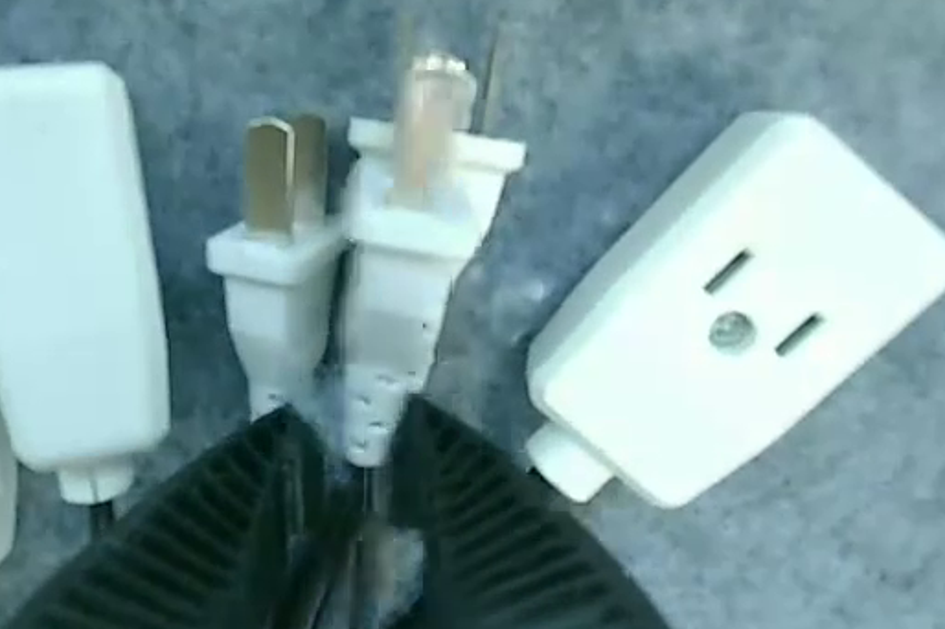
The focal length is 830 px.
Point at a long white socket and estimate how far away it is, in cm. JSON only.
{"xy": [52, 267], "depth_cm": 10.1}
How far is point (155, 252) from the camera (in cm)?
12.9
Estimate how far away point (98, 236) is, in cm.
10.2
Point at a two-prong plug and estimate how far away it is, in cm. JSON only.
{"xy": [280, 263], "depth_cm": 10.6}
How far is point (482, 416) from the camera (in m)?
0.128
